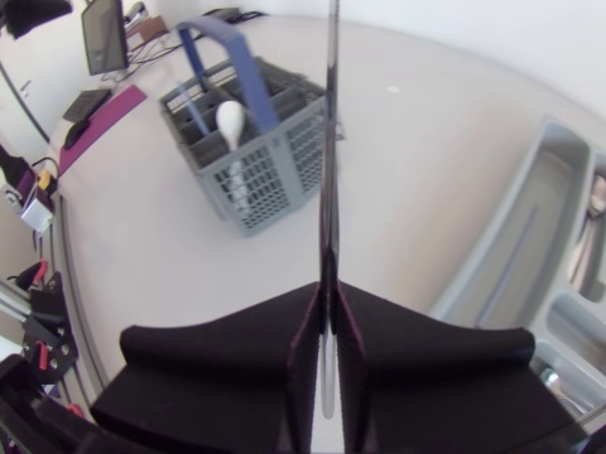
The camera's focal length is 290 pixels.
Please tell me whether the spoon at x=231, y=125 or the spot at pixel x=491, y=107 is farther from the camera. Measured from the camera, the farther of the spoon at x=231, y=125 and the spot at pixel x=491, y=107 is the spot at pixel x=491, y=107.
checking depth order, the spot at pixel x=155, y=286 or the spot at pixel x=520, y=96 nearer the camera? The nearer to the camera, of the spot at pixel x=155, y=286 and the spot at pixel x=520, y=96, is the spot at pixel x=155, y=286.
Need to know the nearer one: the spot at pixel x=380, y=20 or the spot at pixel x=222, y=291. In this photo, of the spot at pixel x=380, y=20 and the spot at pixel x=222, y=291, the one closer to the camera is the spot at pixel x=222, y=291.
What distance is the spot at pixel x=258, y=283 from the camera at? Measured from the camera, the spot at pixel x=258, y=283 is 298 mm away.
Is the spot at pixel x=272, y=236 nearer than 100 mm to the camera or not? No.
